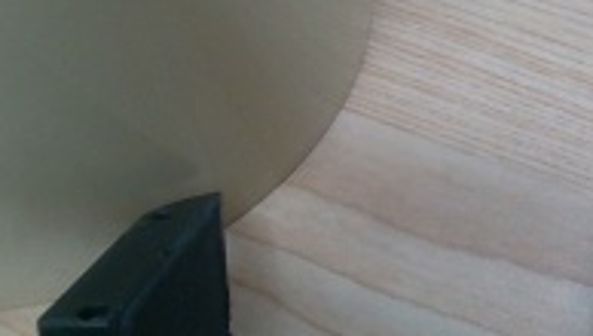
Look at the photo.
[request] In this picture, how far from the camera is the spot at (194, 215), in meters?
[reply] Approximately 0.088 meters.
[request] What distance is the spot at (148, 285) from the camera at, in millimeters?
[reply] Approximately 70 millimeters.
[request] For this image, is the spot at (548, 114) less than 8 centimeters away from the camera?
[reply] No.
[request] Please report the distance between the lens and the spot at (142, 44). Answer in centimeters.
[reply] Approximately 8.4 centimeters.
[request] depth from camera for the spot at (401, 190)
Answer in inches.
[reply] Approximately 4.6 inches.
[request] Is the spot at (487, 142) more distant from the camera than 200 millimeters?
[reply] No.
